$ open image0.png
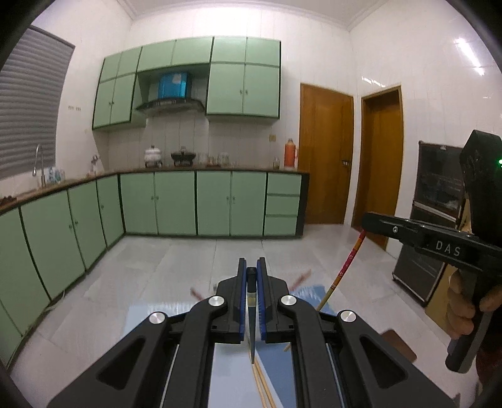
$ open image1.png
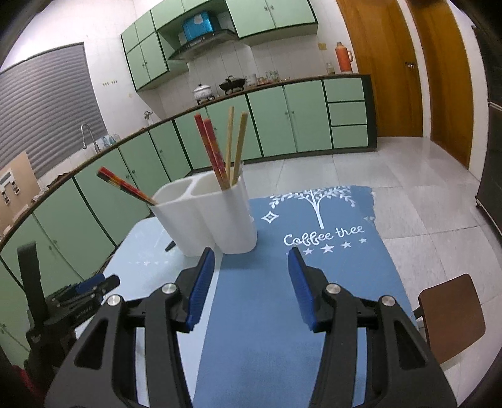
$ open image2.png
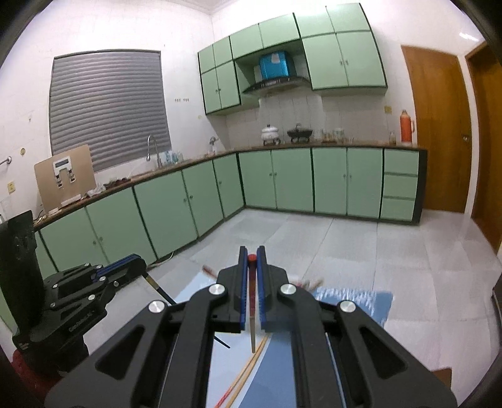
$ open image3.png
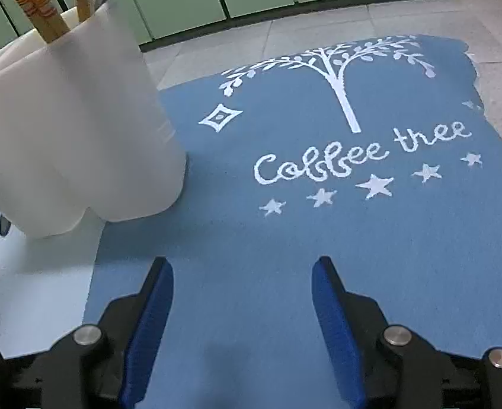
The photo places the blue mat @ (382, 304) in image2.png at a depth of 0.38m.
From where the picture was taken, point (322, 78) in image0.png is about 2.16m away.
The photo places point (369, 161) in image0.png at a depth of 2.42m.
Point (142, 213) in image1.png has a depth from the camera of 1.57m.
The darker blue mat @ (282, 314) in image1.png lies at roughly 0.20m from the camera.
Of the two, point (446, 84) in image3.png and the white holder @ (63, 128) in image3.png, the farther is point (446, 84) in image3.png.
